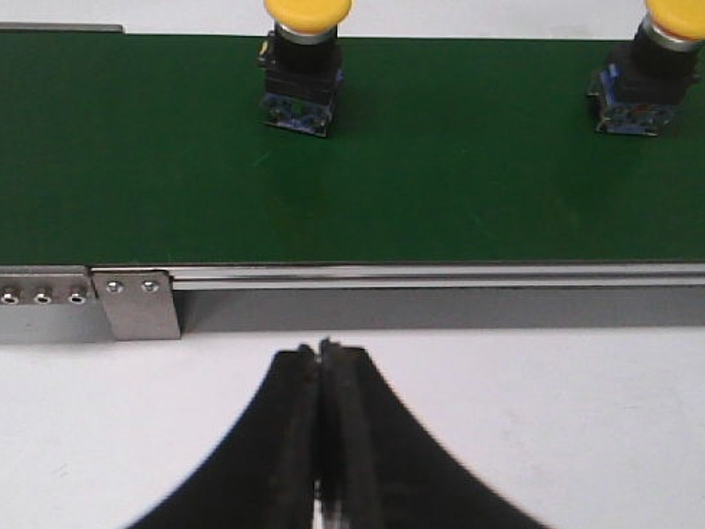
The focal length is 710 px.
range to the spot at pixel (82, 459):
33 cm
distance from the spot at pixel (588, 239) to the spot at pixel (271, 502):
29 cm
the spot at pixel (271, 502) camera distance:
7 cm
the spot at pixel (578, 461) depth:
36 cm
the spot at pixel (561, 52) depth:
40 cm
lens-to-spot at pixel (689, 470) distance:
36 cm
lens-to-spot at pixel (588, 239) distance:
34 cm
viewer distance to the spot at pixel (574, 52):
40 cm
